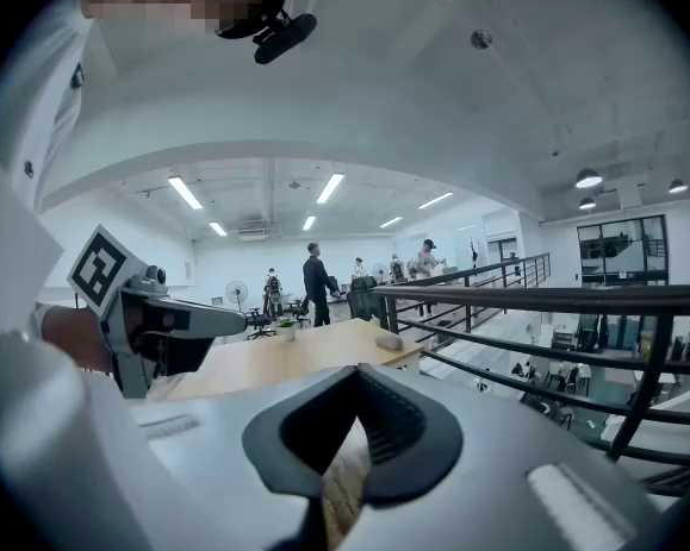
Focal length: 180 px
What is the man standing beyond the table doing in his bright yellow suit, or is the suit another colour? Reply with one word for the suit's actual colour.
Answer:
Black
what is distance between the spot @ x=390, y=340 and point x=497, y=325
Answer:
Around 253 centimeters, point to point.
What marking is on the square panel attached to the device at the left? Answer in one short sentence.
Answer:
It has a black-and-white square marker pattern.
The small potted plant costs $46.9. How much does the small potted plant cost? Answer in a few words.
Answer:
$46.9
Give me the depth of the spot @ x=390, y=340.
Answer:
Depth: 88 centimeters.
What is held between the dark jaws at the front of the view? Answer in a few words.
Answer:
Nothing clearly visible
